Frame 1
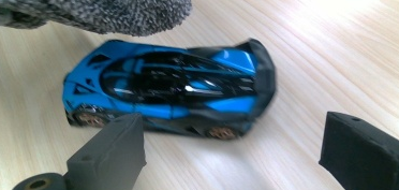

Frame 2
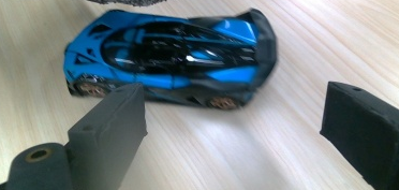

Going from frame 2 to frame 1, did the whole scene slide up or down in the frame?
Down
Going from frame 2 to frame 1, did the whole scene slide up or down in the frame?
Down
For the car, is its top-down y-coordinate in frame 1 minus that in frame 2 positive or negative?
Positive
